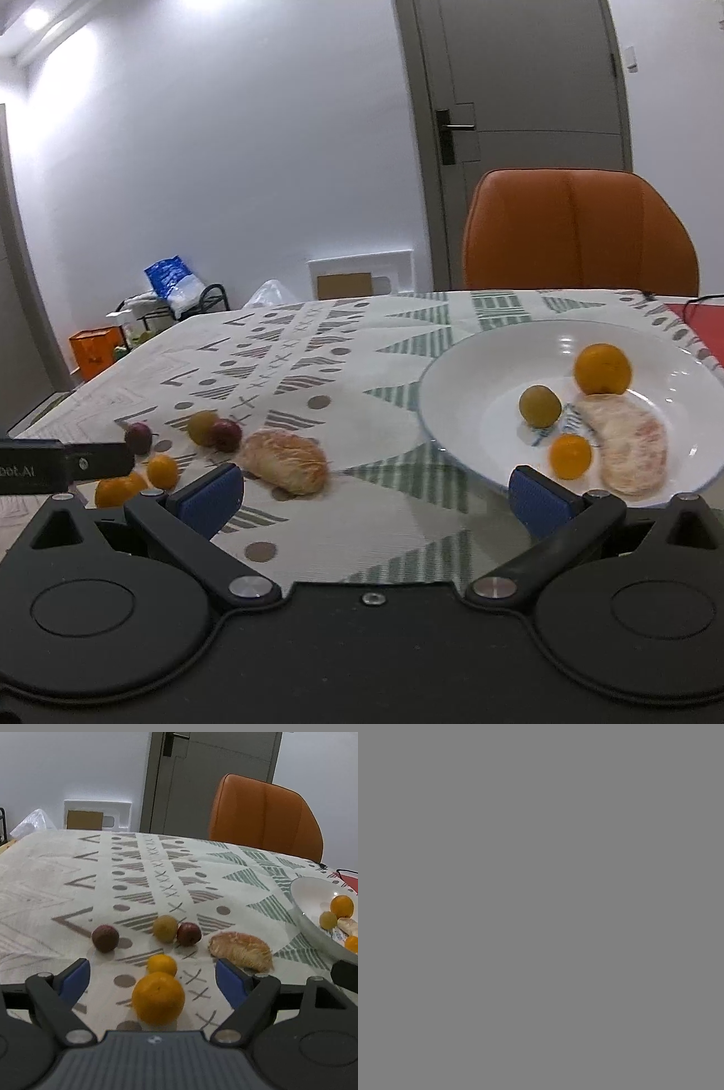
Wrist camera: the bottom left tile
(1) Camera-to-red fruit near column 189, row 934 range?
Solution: The depth is 24.8 cm.
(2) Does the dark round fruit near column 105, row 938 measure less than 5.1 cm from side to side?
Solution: Yes
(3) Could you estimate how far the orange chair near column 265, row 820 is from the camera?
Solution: Its depth is about 79.7 cm.
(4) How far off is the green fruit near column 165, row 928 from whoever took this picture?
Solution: I'd estimate 25.0 cm.
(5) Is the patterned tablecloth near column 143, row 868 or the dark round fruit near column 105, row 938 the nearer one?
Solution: The dark round fruit is closer to the camera.
